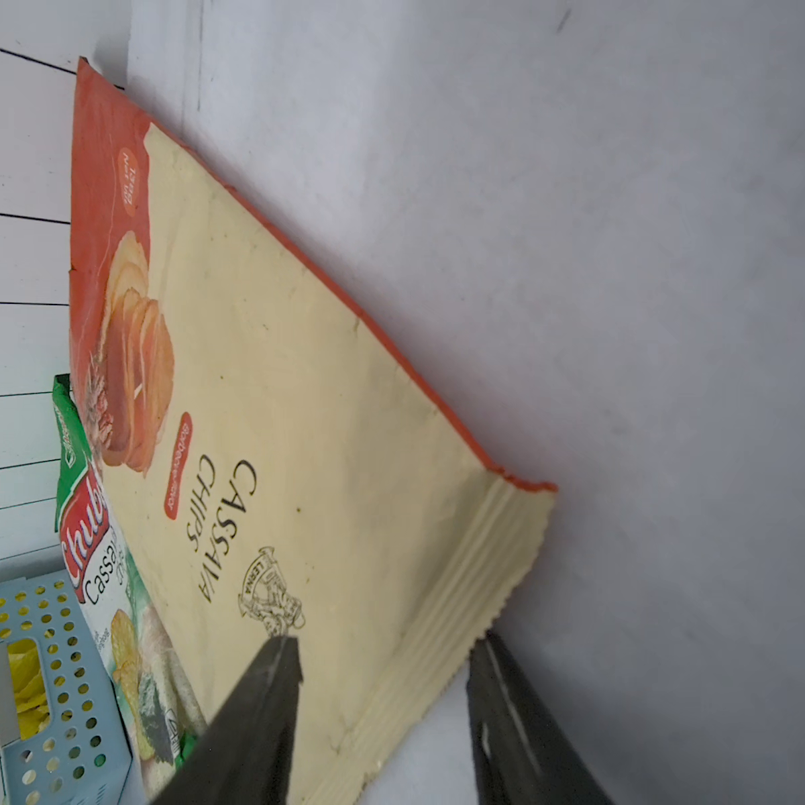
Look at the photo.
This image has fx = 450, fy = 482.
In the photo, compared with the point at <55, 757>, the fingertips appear higher.
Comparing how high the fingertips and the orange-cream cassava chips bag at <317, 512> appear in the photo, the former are lower.
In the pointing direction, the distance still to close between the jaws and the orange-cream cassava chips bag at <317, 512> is 0.03 meters.
